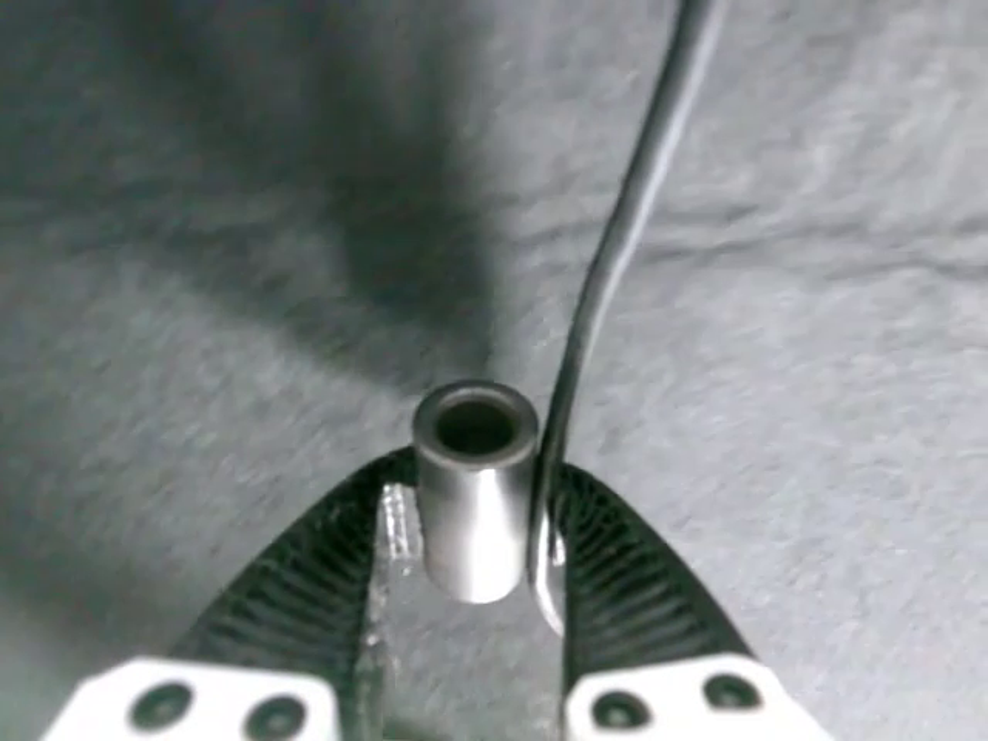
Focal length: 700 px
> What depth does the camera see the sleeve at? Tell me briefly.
Approximately 12 cm.
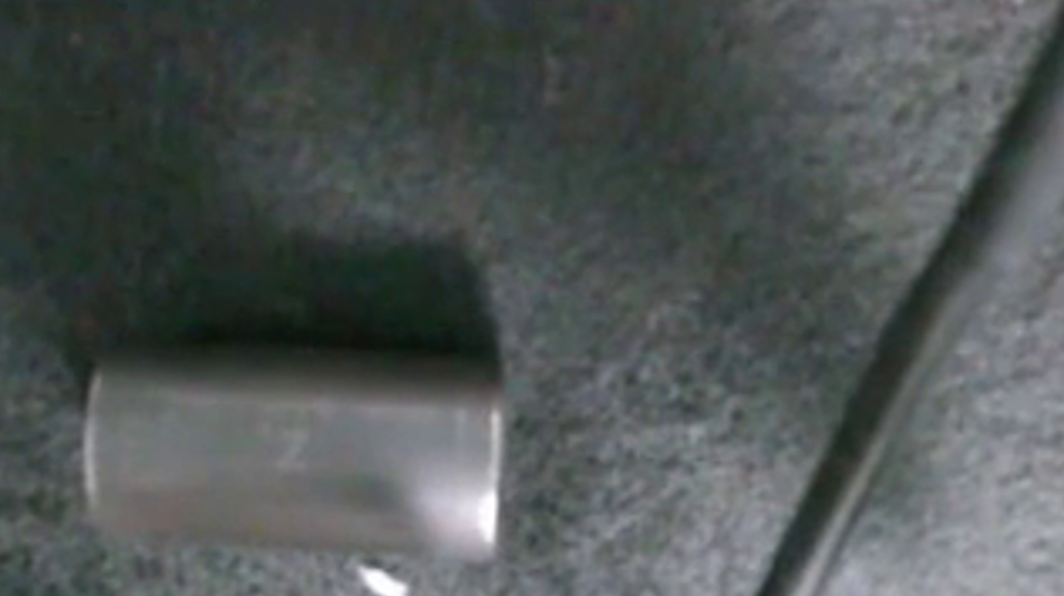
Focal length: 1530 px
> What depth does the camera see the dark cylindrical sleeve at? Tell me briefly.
Approximately 15 cm.
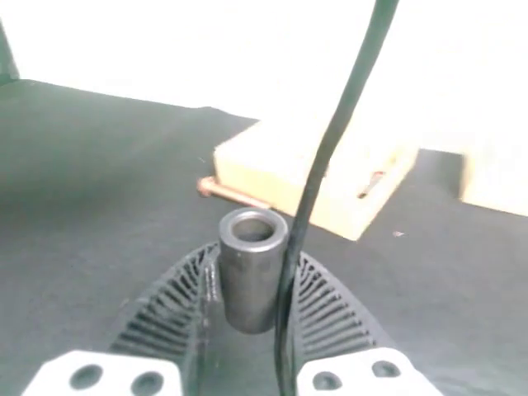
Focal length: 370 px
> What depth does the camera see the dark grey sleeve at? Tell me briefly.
Approximately 11 cm.
